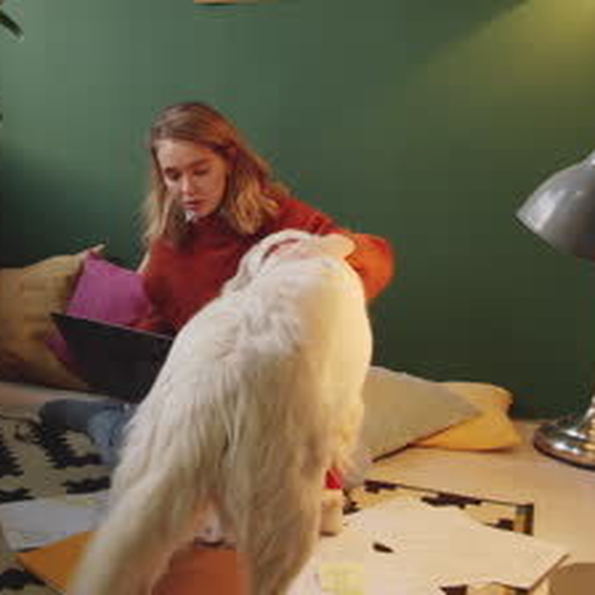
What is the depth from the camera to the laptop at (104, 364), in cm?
173.7
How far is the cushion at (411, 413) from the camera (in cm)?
244.1
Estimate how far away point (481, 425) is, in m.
2.412
